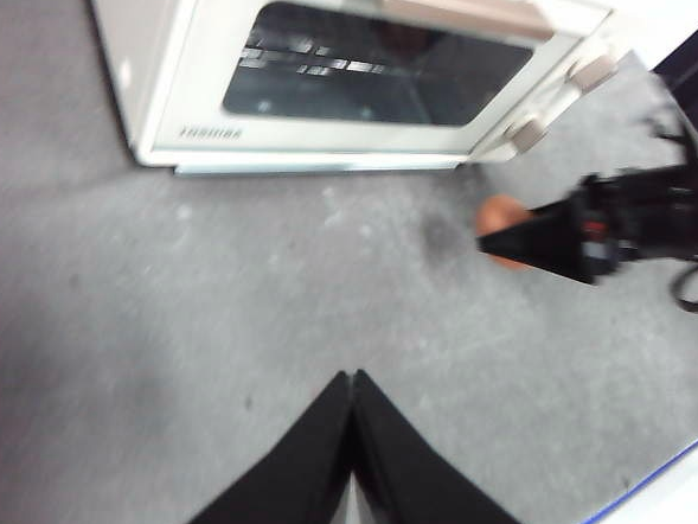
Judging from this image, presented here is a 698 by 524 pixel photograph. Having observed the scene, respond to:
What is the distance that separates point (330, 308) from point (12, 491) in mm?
211

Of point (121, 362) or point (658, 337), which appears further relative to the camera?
point (658, 337)

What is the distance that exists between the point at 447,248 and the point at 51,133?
0.318 m

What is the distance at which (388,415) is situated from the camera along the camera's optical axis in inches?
3.81

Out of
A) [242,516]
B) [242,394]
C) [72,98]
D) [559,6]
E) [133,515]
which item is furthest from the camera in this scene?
[72,98]

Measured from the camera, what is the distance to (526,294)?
500 mm

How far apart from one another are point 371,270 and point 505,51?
188 mm

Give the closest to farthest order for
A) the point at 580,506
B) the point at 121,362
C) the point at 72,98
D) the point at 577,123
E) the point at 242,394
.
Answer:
the point at 121,362, the point at 242,394, the point at 72,98, the point at 580,506, the point at 577,123

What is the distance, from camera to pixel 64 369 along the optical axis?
0.952ft

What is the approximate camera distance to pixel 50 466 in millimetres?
266

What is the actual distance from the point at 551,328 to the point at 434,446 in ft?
0.607

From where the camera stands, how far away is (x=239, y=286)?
0.364 meters

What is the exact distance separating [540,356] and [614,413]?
84mm

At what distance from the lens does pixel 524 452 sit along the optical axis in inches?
16.04

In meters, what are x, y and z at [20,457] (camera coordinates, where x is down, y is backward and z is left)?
(0.094, -0.262, 0.158)

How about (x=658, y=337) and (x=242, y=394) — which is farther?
(x=658, y=337)

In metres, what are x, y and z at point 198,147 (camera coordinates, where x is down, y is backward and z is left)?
(-0.075, -0.353, 0.098)

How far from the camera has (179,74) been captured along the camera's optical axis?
0.290 m

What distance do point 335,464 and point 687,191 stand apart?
0.360 m

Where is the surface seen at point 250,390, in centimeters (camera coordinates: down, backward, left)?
(7.9, -33.2, 6.0)

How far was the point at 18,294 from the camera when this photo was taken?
29.7cm

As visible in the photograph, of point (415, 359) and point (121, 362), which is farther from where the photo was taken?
point (415, 359)

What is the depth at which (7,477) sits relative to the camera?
0.256 meters
